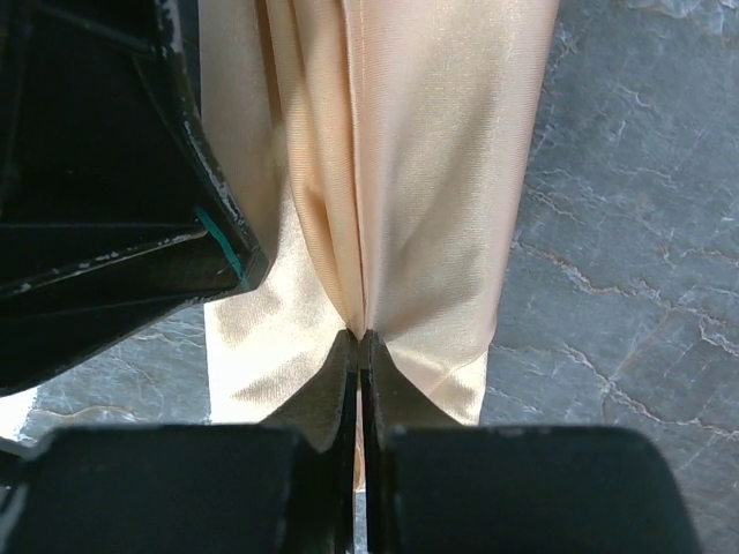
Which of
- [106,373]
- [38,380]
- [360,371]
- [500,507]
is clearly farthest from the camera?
[106,373]

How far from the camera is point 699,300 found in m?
0.17

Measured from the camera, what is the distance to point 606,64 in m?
0.13

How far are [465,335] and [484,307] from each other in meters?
0.01

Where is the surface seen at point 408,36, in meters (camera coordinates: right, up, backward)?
(0.011, 0.063, -0.117)

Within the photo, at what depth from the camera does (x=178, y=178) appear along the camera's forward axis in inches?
3.50

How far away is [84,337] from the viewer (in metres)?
0.09

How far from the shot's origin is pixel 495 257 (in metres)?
0.14

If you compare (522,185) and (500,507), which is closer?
(500,507)

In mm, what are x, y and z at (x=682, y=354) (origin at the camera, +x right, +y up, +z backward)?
(125, -30, -177)

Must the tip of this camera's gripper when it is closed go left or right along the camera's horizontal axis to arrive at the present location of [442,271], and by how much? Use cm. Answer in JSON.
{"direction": "right", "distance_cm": 2.6}

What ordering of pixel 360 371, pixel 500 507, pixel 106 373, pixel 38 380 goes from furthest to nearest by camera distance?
pixel 106 373
pixel 360 371
pixel 38 380
pixel 500 507

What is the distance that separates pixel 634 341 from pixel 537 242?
2.43 inches

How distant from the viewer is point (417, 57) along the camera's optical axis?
0.394 feet

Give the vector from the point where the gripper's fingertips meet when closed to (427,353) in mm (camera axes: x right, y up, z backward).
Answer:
(22, -5, -5)

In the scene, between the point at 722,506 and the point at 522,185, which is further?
the point at 722,506

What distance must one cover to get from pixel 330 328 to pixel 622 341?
0.369 feet

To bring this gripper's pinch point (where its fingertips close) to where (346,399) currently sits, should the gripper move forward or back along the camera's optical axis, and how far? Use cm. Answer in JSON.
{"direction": "back", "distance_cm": 5.9}

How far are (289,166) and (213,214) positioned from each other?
3.4 cm

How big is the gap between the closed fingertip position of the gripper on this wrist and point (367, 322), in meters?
0.008

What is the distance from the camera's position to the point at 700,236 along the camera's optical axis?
0.16m

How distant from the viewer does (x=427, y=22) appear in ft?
0.38

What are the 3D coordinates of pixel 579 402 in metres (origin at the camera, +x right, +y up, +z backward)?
(0.086, -0.051, -0.183)

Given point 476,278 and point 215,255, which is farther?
point 476,278

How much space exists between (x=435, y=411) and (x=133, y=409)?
13.1cm

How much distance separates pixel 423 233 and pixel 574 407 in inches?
4.18

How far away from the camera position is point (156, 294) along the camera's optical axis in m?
0.11
